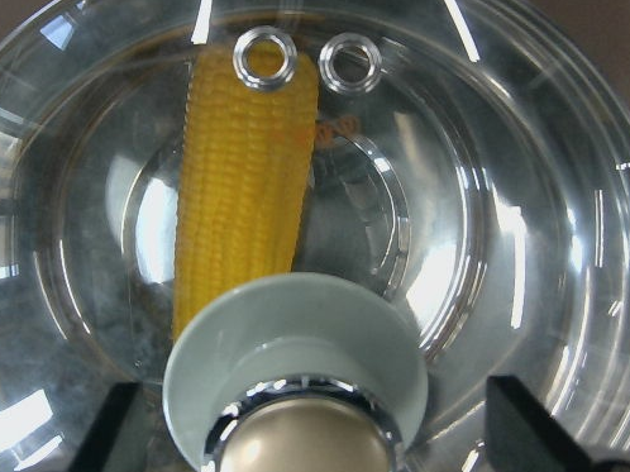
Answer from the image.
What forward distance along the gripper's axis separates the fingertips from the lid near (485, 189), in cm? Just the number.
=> 8.9
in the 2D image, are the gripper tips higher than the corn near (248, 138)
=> no
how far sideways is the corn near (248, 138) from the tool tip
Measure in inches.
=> left 0.7
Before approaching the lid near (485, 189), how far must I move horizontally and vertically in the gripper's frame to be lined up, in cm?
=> right 7.9; up 4.6
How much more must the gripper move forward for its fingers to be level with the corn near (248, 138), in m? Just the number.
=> 0.057
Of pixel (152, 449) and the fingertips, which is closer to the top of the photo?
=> the fingertips
